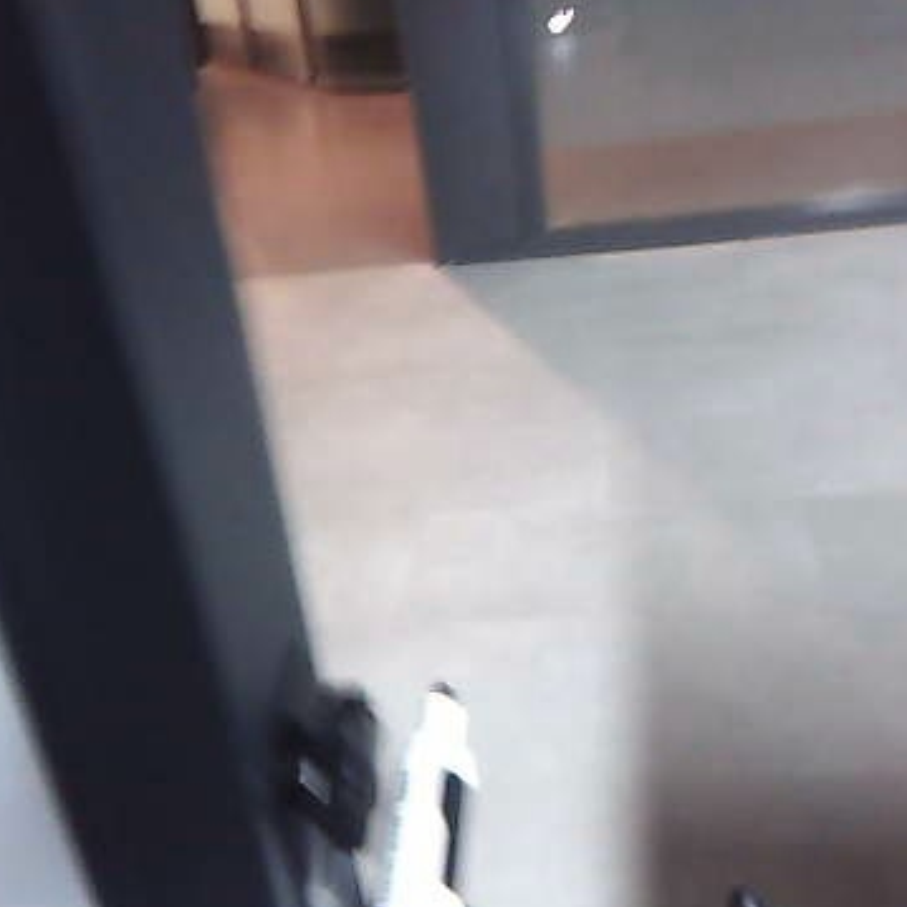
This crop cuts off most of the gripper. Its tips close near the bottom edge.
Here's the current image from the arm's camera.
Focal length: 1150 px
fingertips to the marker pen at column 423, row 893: 11.8 centimeters.
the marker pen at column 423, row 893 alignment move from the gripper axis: 0.7 centimeters to the right, 9.3 centimeters down.
